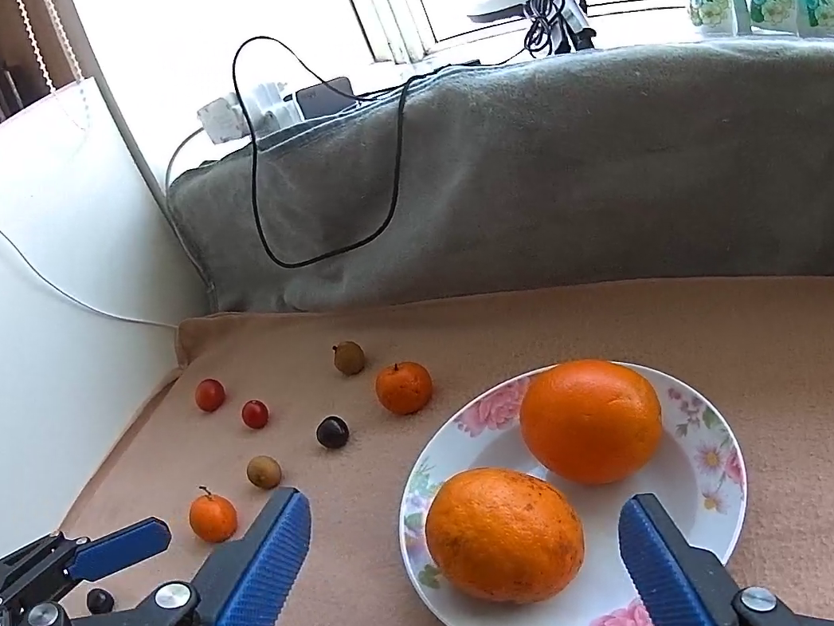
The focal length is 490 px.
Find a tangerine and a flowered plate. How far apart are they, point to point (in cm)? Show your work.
Tangerine: pixel (587, 417), depth ~ 22.8 cm
Flowered plate: pixel (694, 471), depth ~ 22.9 cm
Offset across the image ~ 6.7 cm
Depth offset = 22.9 - 22.8 = 0.1 cm
Distance = sqrt(offset across the image**2 + depth offset**2) = sqrt(6.7**2 + 0.1**2) = 6.7 cm
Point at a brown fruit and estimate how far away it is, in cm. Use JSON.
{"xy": [264, 471], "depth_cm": 34.3}
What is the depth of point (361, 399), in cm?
39.2
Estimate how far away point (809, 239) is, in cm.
28.4
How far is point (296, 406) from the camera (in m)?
0.415
